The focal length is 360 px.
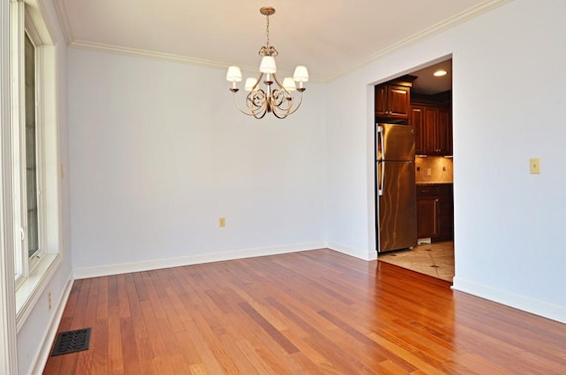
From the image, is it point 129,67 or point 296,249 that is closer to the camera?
point 129,67

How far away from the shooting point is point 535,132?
2723 mm

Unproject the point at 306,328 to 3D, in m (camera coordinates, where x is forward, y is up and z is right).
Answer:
(2.58, -0.99, 0.17)

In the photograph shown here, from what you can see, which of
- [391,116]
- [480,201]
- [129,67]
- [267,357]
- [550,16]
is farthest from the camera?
[391,116]

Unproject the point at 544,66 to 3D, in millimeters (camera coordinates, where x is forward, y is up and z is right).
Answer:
(2653, 903, 1957)

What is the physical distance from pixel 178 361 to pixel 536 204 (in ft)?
9.08

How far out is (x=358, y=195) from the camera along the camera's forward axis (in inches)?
187

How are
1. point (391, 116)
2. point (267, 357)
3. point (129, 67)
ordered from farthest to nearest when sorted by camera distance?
point (391, 116)
point (129, 67)
point (267, 357)

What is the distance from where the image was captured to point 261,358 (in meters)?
2.18

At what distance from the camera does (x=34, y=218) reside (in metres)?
2.74

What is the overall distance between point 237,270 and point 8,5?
3.23 metres

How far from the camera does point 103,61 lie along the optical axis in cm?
403

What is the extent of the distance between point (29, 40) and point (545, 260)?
415cm

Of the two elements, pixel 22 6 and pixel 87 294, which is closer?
pixel 22 6

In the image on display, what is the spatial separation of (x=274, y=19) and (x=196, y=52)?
1274mm

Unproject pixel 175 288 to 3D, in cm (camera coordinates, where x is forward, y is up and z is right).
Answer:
(357, -97, -104)

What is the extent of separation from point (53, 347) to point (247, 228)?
2718 mm

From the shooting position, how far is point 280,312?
2.88m

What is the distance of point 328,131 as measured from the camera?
5356 millimetres

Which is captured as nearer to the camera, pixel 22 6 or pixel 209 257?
pixel 22 6

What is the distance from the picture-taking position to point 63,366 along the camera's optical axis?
2145 millimetres

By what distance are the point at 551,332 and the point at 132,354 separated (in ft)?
8.96

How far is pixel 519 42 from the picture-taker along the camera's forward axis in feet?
9.21
